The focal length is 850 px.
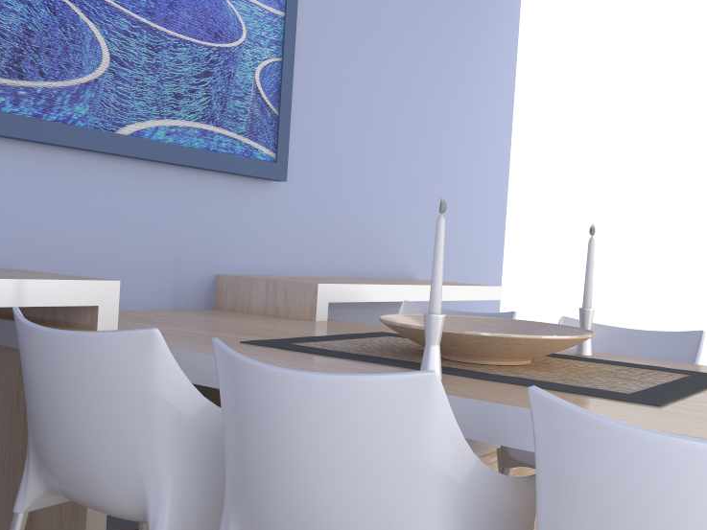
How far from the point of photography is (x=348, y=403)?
1193mm

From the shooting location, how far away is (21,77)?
232 centimetres

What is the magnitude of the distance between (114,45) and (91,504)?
1.43 metres

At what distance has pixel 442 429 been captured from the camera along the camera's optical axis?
3.88 feet

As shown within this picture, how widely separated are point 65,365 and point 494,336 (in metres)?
0.82

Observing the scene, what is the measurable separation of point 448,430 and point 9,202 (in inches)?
65.3

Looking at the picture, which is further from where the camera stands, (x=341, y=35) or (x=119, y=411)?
(x=341, y=35)

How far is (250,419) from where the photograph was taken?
4.31 ft

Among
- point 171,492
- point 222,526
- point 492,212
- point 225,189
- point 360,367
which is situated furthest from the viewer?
point 492,212

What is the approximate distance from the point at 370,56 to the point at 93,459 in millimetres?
2481

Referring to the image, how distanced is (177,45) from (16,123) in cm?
63

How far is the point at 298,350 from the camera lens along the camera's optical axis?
6.23ft

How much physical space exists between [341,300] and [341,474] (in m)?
1.64

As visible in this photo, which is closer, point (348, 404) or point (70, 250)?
point (348, 404)

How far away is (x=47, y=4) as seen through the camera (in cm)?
237

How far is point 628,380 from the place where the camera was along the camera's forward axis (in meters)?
1.73

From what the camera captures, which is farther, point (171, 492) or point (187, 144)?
point (187, 144)

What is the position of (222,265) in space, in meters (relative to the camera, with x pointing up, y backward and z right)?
(0.00, -3.03, -0.46)

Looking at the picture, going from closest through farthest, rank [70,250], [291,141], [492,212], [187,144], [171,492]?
[171,492], [70,250], [187,144], [291,141], [492,212]

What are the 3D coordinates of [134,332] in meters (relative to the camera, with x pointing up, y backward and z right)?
(-0.12, -1.51, -0.38)

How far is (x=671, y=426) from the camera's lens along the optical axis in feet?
4.08

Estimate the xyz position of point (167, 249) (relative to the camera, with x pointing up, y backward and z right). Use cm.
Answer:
(5, -283, -61)

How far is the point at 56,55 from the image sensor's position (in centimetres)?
240
